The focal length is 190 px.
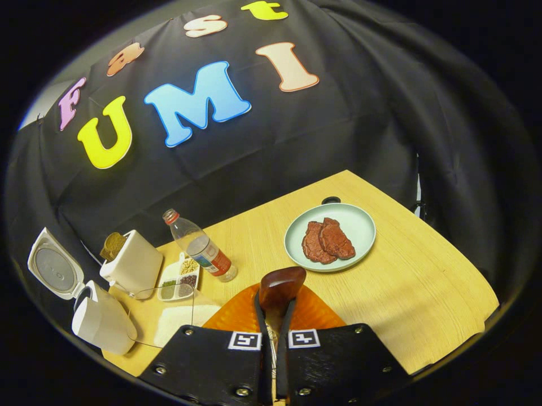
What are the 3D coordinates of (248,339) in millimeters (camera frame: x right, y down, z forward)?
(-11, 70, 59)

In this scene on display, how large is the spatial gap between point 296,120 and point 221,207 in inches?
18.53

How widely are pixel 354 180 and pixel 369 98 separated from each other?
1.369 ft

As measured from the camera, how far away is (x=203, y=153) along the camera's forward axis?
0.606m

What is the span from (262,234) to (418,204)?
731mm

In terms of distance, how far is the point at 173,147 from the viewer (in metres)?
0.579

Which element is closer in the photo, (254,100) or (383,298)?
(383,298)

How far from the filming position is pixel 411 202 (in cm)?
69.3

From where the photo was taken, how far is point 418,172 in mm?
617

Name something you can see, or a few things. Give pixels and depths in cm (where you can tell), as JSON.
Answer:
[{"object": "table", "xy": [435, 293]}, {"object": "wooden spoon", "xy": [280, 286], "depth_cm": 9.3}]

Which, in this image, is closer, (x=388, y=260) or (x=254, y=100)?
(x=388, y=260)

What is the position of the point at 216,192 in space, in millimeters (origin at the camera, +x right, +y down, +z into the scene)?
(-208, -46, 674)

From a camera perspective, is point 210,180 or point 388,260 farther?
point 210,180

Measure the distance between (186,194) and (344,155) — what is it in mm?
642

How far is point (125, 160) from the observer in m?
0.553

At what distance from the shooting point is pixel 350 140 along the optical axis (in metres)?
0.614

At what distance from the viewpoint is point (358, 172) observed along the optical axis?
0.667 meters

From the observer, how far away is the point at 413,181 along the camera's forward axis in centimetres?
64.7
